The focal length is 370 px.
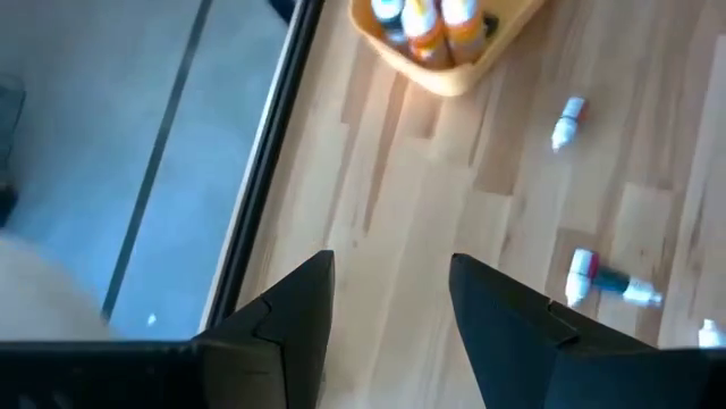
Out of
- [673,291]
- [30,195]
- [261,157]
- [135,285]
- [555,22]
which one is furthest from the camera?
[30,195]

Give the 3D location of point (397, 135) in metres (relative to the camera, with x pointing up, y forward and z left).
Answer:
(0.079, 0.406, -0.036)

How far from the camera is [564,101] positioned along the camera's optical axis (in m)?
0.350

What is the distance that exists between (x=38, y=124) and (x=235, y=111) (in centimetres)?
147.4

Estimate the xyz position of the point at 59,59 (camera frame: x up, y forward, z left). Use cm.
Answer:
(89.6, 220.7, 185.7)

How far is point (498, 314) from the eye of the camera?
2.97 inches

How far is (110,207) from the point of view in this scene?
1.798m

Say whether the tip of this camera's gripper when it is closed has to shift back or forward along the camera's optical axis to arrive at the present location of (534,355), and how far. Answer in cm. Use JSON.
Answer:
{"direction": "back", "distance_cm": 4.6}

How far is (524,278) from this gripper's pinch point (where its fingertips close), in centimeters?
26.7

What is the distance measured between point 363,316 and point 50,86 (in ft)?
9.005

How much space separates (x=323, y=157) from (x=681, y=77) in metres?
0.350

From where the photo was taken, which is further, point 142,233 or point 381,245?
point 142,233

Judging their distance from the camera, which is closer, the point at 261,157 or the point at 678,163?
the point at 678,163

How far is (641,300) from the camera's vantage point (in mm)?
300

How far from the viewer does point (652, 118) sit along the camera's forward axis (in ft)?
1.056

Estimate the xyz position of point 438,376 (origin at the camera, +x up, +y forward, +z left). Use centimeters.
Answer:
(-16.0, 34.6, -6.9)

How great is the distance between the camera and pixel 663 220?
0.306m

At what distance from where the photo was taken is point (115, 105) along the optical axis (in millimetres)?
1935

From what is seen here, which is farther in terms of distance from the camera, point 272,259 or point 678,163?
point 272,259

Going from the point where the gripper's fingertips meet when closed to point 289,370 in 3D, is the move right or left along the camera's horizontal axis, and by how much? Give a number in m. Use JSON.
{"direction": "left", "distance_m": 0.023}

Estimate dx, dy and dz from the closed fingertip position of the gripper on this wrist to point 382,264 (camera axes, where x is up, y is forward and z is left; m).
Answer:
(-0.040, 0.276, -0.008)

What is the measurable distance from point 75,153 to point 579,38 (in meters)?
2.415

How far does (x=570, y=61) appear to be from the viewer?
35.5cm

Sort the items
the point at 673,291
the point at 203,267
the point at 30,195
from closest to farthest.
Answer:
the point at 673,291 < the point at 203,267 < the point at 30,195

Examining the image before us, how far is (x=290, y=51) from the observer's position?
0.455 metres

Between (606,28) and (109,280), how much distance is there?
2.037 metres

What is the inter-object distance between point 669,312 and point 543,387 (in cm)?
32.2
